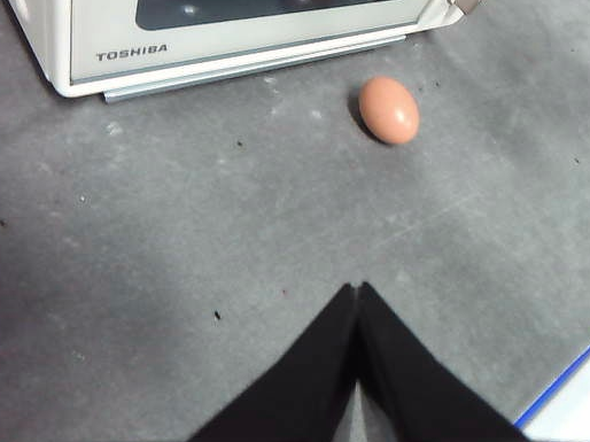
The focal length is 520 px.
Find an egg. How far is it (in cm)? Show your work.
Pixel: (389, 110)
Opposite edges: (389, 77), (389, 144)
Size in the image = 144 - 77 = 67 px
Physical size: about 5.6 cm
Depth = focal length * physical size / size in the image = 520 * 5.6 / 67 = 43.5 cm
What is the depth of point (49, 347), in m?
0.258
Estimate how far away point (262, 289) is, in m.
0.320
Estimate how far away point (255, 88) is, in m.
0.399
